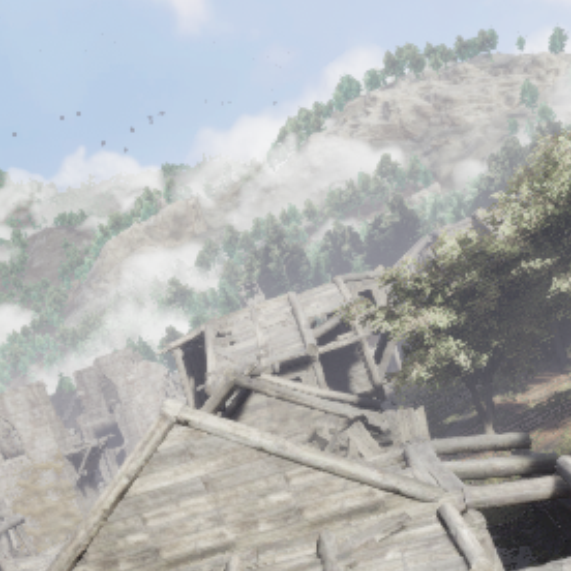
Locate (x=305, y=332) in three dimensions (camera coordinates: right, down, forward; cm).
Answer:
(80, 241, 3026)

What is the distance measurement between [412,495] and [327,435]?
7598mm

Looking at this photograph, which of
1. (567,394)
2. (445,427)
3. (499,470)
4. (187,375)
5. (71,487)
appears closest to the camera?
(499,470)

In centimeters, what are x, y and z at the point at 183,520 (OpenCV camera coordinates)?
(-202, 467, 1225)

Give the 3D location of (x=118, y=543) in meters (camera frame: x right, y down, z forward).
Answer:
(-3.35, 5.20, 12.28)

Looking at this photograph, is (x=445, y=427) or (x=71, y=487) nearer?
(x=445, y=427)

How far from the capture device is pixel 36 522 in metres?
39.8

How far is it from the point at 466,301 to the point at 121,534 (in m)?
15.0

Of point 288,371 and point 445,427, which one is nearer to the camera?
point 288,371

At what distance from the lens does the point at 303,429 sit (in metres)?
25.8

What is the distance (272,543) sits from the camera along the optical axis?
1208 centimetres

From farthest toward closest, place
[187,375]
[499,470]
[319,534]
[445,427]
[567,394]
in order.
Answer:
[187,375] > [445,427] > [567,394] > [499,470] > [319,534]

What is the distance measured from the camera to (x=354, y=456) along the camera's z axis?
17.0m

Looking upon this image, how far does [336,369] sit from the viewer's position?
3435 cm

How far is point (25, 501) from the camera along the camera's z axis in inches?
1570

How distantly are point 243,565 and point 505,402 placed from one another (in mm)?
22360

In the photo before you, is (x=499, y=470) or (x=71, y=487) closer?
(x=499, y=470)

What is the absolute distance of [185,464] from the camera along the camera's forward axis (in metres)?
12.3

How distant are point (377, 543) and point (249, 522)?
8.17ft

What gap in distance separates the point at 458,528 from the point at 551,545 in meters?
5.71

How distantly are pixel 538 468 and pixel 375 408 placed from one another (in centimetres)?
1174

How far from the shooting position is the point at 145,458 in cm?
1224

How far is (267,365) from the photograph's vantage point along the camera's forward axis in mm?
28987
